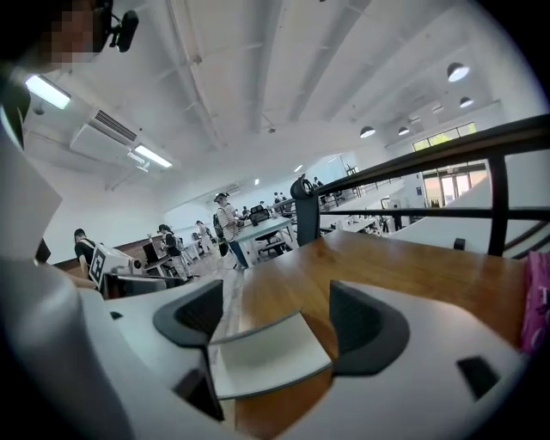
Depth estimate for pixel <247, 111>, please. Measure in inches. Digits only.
109.7
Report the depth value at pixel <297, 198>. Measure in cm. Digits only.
109.9
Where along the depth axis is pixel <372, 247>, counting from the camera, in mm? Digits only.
416
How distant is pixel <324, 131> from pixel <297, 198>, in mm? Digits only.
4808
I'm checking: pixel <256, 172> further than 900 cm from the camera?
no
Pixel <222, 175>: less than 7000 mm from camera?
yes
